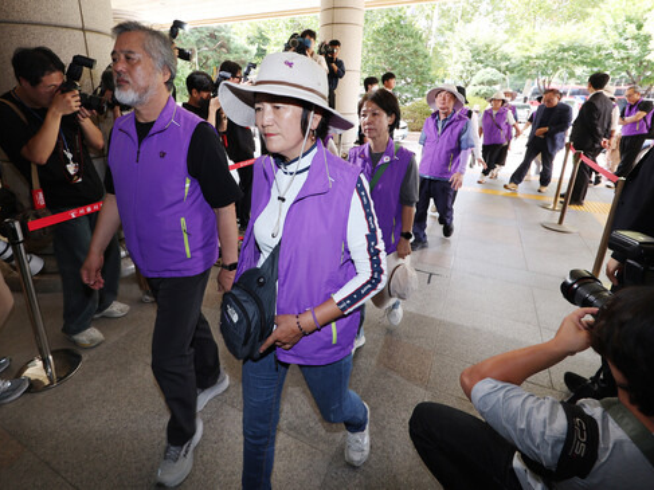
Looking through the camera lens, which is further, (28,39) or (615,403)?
(28,39)

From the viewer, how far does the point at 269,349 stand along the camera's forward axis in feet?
4.86

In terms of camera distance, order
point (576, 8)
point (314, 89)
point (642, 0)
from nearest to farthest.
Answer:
1. point (314, 89)
2. point (642, 0)
3. point (576, 8)

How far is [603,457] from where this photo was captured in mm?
1019

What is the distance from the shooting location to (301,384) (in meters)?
2.79

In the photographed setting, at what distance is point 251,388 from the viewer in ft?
5.11

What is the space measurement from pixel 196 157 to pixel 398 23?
2516 cm

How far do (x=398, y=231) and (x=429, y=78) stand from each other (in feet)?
81.3

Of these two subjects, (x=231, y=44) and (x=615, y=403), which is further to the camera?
(x=231, y=44)

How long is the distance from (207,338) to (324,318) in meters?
1.28

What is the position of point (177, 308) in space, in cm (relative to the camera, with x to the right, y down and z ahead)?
(-77, 32, 189)

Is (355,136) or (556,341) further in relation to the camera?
(355,136)

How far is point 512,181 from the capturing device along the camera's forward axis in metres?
8.83

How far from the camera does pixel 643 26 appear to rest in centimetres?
1752

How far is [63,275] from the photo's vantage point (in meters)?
2.97

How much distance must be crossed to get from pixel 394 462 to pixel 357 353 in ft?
3.30

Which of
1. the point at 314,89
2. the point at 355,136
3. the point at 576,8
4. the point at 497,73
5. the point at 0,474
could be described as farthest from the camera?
the point at 497,73

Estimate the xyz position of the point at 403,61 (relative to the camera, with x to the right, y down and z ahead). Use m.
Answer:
(4.71, -11.54, 24.14)

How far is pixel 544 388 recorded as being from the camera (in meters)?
2.84

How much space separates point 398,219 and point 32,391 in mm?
2923

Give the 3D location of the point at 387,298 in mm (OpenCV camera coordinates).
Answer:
(445, 404, 2898)

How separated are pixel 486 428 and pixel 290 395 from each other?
150 centimetres

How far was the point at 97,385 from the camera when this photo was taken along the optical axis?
8.57 feet
